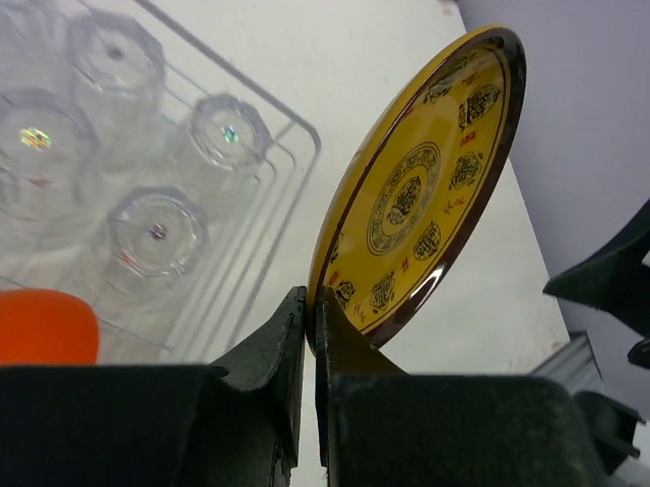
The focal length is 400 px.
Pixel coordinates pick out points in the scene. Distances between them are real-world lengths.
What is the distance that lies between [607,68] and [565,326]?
0.461 meters

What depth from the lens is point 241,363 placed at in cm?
7.7

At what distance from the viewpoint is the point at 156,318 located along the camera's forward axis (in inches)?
13.97

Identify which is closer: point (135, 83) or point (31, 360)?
point (31, 360)

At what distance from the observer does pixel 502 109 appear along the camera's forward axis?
0.189 metres

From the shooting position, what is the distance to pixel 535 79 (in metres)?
0.744

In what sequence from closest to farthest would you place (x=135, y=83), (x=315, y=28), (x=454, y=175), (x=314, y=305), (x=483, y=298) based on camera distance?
(x=314, y=305) < (x=454, y=175) < (x=135, y=83) < (x=315, y=28) < (x=483, y=298)

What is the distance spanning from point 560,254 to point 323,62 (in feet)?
1.922

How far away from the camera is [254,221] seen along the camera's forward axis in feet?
1.415

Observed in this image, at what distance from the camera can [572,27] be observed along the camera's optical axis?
0.683 m

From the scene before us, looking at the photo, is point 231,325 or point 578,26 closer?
point 231,325

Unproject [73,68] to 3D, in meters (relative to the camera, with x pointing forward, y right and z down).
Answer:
(0.263, -0.173, -0.120)

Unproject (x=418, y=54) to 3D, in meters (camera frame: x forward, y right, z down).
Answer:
(0.674, 0.150, -0.330)

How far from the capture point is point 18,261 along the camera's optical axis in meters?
0.307

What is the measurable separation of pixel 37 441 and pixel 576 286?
1.185ft

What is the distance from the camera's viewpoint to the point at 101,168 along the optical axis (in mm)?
357

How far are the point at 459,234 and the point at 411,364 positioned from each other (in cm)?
32.1

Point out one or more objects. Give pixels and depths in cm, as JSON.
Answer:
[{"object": "cups", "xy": [152, 228], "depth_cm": 26.4}]
